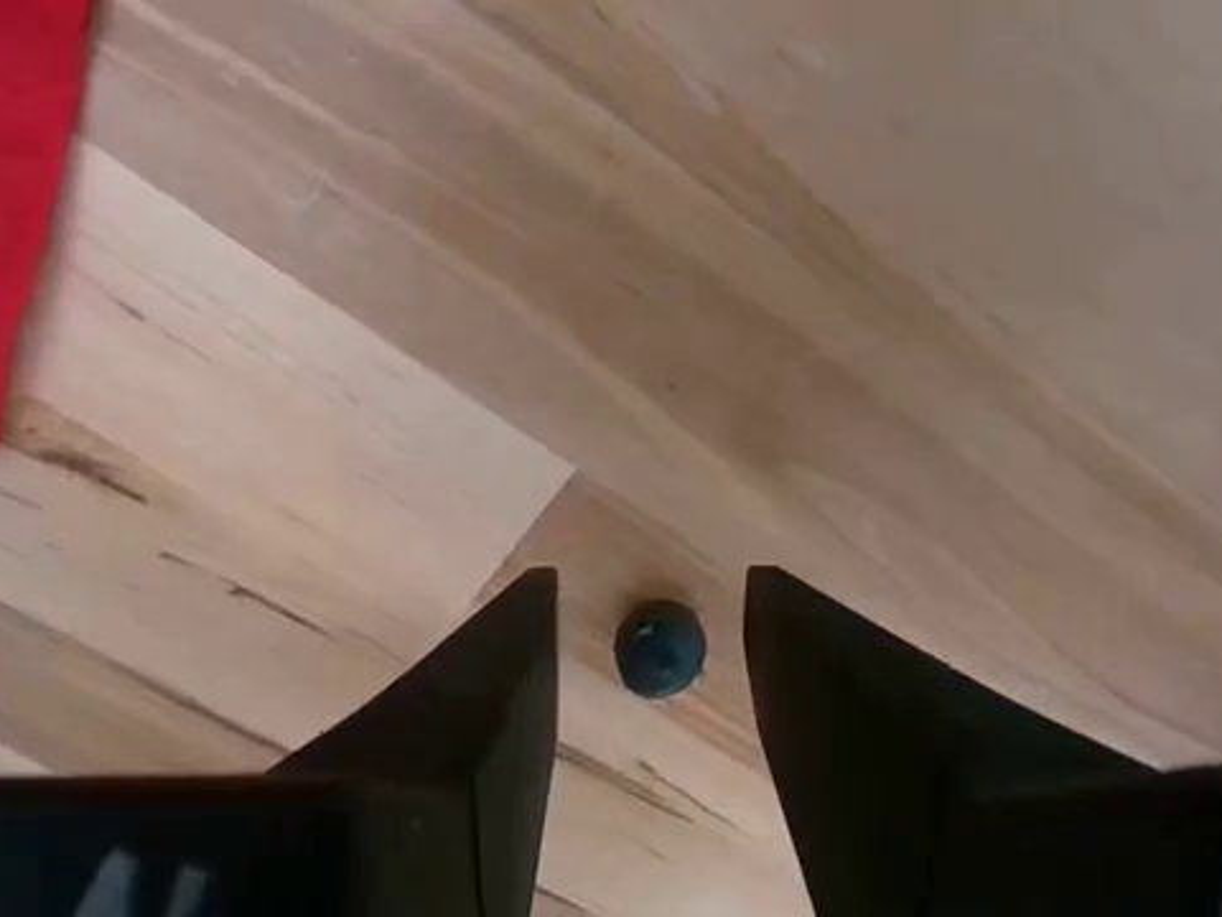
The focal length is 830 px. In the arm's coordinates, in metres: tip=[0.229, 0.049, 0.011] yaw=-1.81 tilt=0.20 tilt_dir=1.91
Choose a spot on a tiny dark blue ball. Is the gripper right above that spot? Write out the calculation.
Tiny dark blue ball: pixel (660, 648)
Going straight down, the gripper lands at: (676, 506)
Error right in the image ≈ 0.000 m
Error up in the image ≈ -0.020 m
Image right, in the arm's axes = (cos(yaw), sin(yaw)) = (cos(-1.81), sin(-1.81)) = (-0.237, -0.972)
Image up, in the arm's axes = (-sin(yaw), cos(yaw)) = (0.972, -0.237)
Move = error right × image right + error up × image up = 0.000 × (-0.237, -0.972) + (-0.020) × (0.972, -0.237) = (-0.019, 0.005) m
Target = tip + move = (0.229, 0.049) + (-0.019, 0.005) = (0.210, 0.054) m
Distance to move = √((-0.019)² + 0.005²) = 0.01965 m
Lined up (within 0.02 m)? 0.01965 < 0.02, so yes
